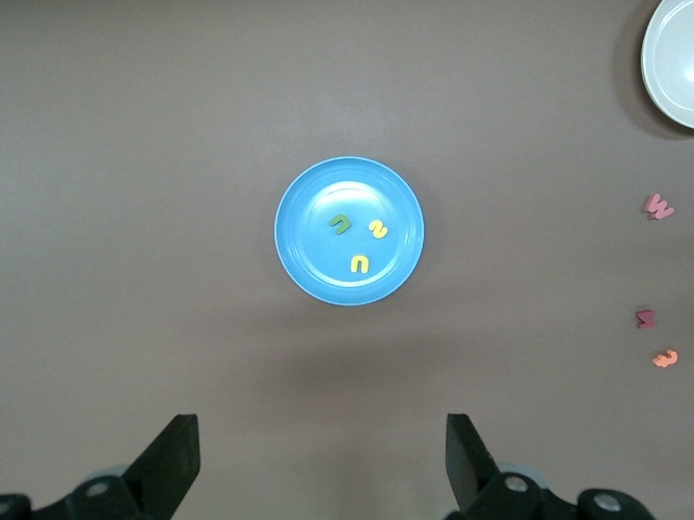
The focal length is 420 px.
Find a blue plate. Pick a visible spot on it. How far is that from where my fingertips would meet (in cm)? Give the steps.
Where the fingertips would meet: pixel (323, 423), depth ~ 16.4 cm
Blue plate: pixel (319, 271), depth ~ 57.9 cm
Ahead = object depth - fingertip depth = 57.9 - 16.4 = 41.5 cm
Right of the fingertips ~ -3.2 cm
Down from the fingertips ~ -5.3 cm
Straight-line distance = sqrt(ahead**2 + right**2 + down**2) = sqrt(41.5**2 + (-3.2)**2 + (-5.3)**2) = 42.0 cm
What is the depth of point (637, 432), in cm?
61.7
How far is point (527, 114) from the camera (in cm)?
55.5
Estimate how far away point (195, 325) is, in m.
0.60
